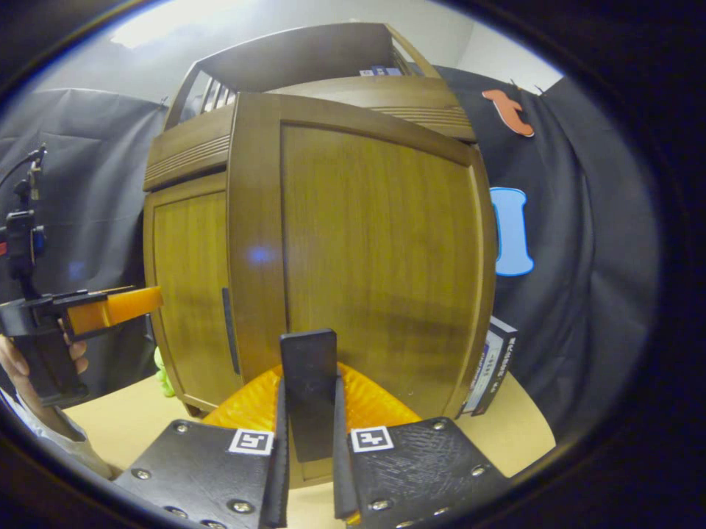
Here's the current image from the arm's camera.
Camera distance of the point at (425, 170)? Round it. 16 cm
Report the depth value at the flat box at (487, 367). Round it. 33 cm
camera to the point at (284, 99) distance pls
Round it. 12 cm
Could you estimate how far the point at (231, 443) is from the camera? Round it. 5 cm
